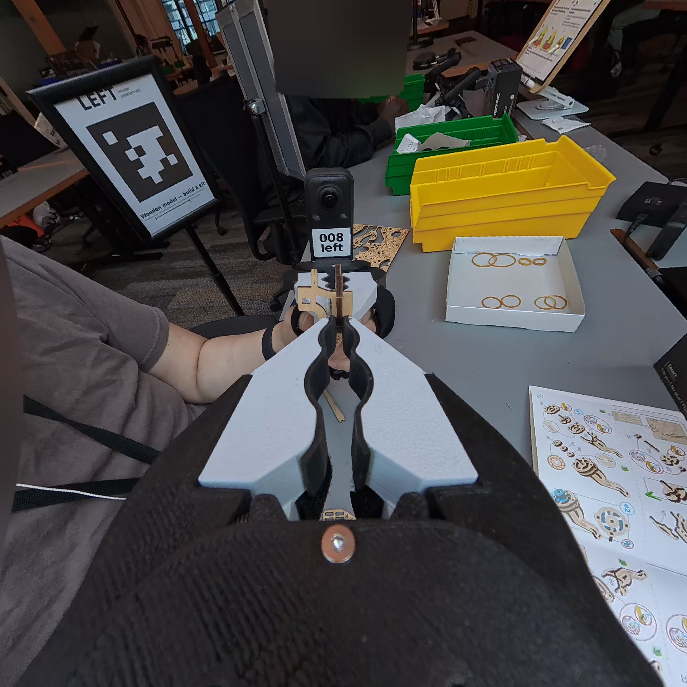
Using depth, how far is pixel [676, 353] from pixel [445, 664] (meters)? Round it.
0.44
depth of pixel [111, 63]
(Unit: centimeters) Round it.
385
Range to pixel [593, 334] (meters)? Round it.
0.38
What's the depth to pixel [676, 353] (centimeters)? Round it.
31
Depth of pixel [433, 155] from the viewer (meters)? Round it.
0.67
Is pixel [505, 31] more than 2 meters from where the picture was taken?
Yes
